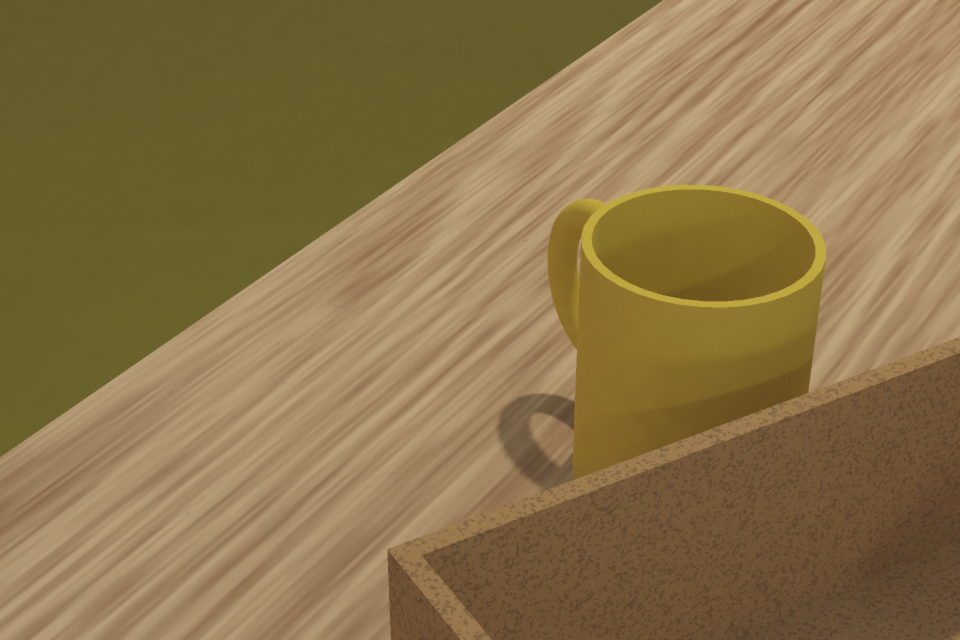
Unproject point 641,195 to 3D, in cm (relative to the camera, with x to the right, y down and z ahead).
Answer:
(4.9, -3.8, 50.5)

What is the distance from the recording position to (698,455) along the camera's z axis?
41.2 centimetres

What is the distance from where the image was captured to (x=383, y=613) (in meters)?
0.47

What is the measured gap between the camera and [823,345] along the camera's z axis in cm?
58.7

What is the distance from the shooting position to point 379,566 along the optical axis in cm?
48.9

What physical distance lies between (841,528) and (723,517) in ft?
0.16

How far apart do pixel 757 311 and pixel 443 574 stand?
0.410 feet

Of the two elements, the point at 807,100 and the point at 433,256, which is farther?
the point at 807,100

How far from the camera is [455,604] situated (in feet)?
1.20

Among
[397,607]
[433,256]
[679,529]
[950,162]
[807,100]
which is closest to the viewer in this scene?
[397,607]

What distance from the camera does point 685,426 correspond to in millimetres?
474

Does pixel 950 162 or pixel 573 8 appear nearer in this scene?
pixel 950 162

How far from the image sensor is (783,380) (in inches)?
18.67

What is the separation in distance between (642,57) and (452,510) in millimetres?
350

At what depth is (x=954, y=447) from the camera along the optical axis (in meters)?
0.47

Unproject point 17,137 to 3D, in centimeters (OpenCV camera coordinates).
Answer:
(-59.9, -23.6, 215.5)

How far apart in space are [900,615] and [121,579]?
22.3 centimetres
